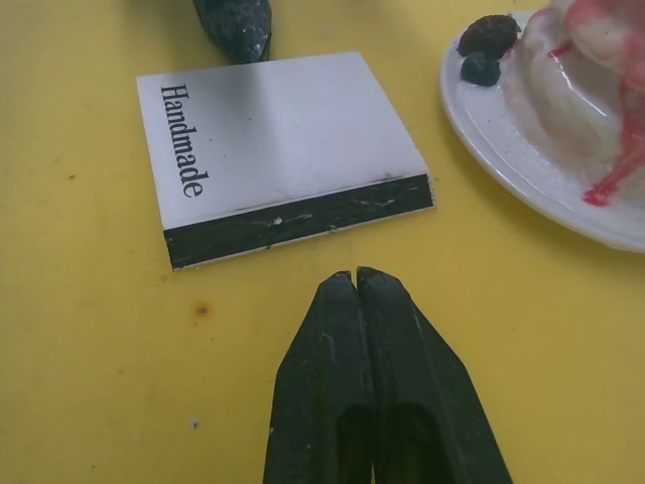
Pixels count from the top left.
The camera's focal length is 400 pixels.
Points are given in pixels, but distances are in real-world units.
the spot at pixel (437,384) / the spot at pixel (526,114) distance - 112 mm
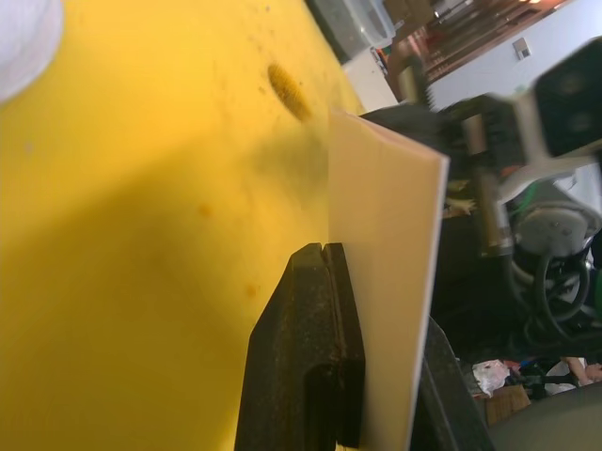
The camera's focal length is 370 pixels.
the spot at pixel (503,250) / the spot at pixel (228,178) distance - 138 mm
